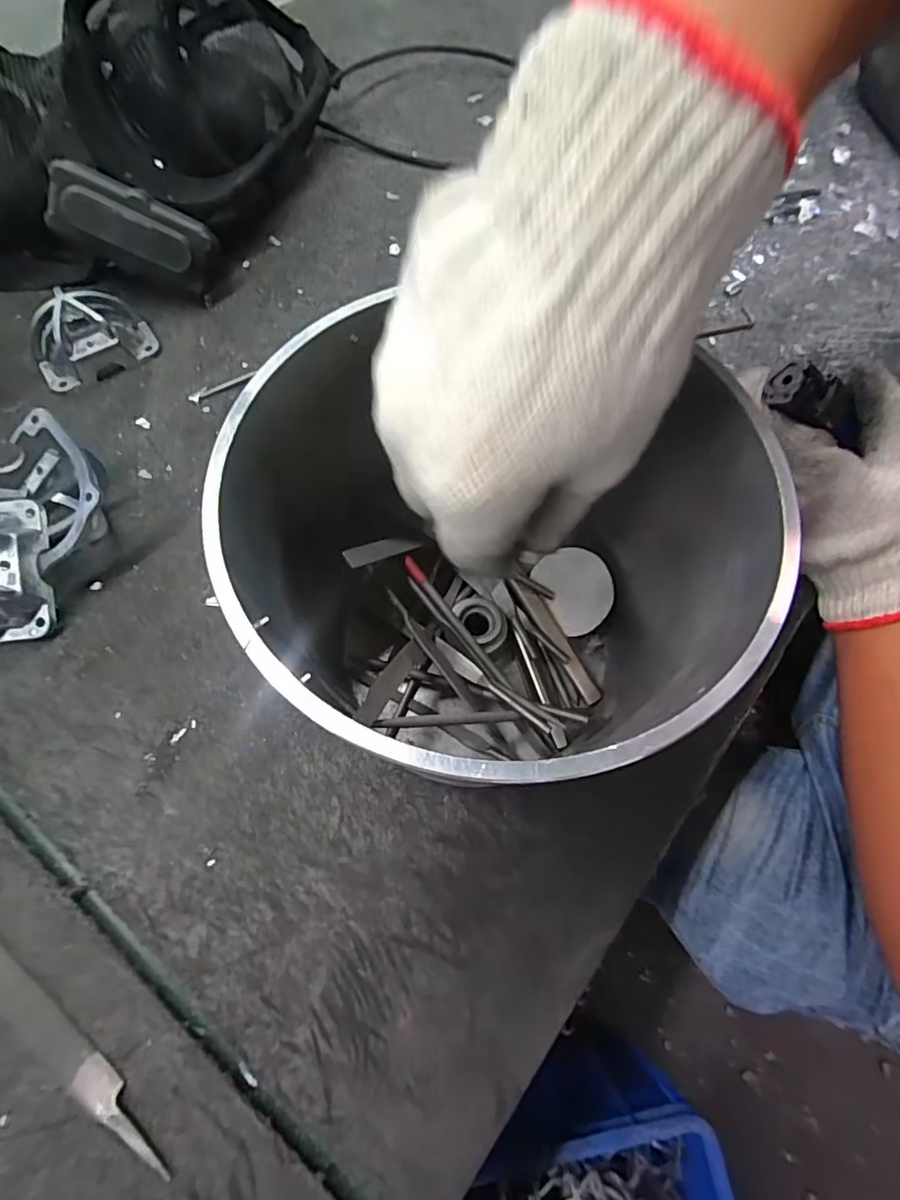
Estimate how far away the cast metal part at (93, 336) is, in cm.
39.8
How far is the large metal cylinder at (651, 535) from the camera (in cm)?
23.3
